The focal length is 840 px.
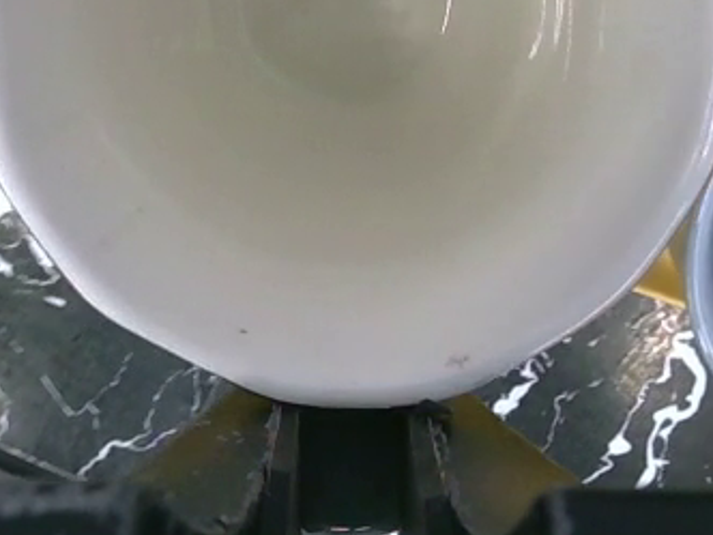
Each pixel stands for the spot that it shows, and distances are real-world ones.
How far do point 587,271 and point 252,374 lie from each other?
0.040 metres

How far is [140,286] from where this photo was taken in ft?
0.317

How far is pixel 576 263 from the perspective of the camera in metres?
0.095

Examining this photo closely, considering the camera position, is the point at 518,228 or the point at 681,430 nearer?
the point at 518,228

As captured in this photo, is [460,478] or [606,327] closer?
[460,478]

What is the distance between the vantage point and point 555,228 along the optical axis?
9.7 centimetres

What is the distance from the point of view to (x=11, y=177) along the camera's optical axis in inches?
3.57

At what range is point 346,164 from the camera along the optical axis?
0.104 metres

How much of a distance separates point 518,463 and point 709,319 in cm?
8.4

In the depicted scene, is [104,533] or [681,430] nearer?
[104,533]

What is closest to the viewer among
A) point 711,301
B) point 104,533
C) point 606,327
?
point 104,533

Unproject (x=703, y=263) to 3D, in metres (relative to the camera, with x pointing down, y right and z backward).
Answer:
(-0.001, 0.062, -0.150)

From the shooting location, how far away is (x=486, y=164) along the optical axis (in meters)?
0.101

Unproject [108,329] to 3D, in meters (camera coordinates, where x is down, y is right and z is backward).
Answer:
(0.020, -0.081, -0.277)

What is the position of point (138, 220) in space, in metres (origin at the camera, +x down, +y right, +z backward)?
(-0.006, -0.025, -0.098)

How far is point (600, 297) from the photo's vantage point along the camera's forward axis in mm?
95

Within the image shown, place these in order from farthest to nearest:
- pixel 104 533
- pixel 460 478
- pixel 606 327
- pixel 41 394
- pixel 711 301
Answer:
pixel 41 394 → pixel 606 327 → pixel 711 301 → pixel 460 478 → pixel 104 533

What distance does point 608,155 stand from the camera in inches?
3.68

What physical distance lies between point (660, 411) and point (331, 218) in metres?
0.203

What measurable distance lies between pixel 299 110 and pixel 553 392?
0.631 ft

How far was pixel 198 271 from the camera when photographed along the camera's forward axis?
100mm

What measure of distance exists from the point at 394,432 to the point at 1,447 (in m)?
0.234

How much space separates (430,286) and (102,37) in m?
0.047
